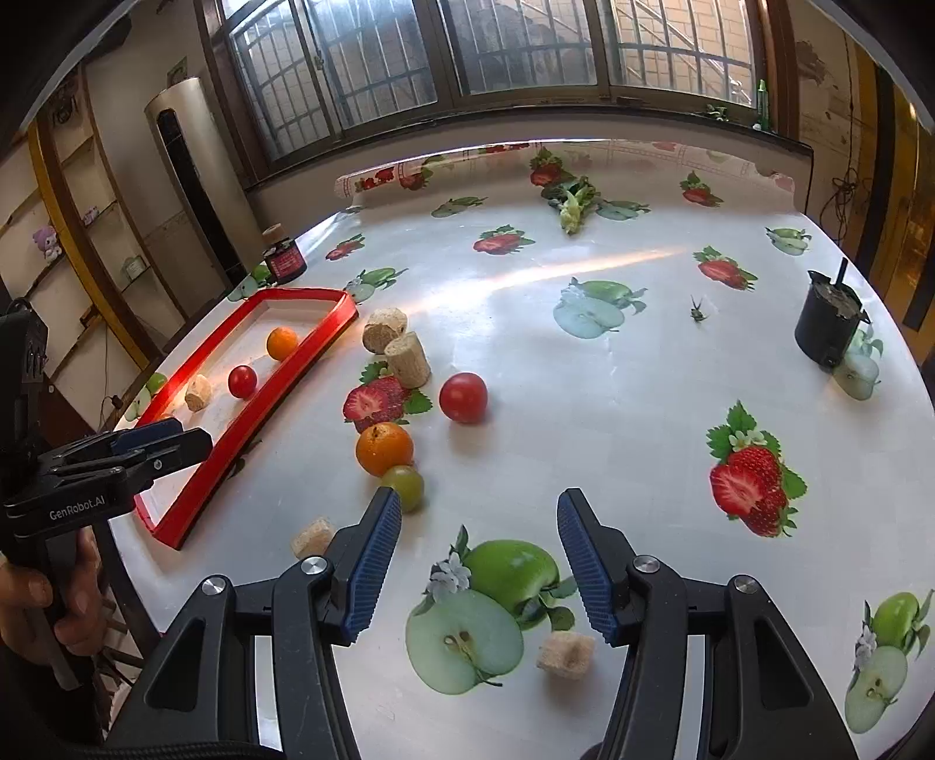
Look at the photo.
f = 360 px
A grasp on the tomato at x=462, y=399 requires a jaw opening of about 3.0 cm.
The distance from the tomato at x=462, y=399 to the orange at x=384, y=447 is 5.6 cm.
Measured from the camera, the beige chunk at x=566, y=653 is 11.9 cm away.
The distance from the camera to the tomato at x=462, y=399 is 22.4 cm.
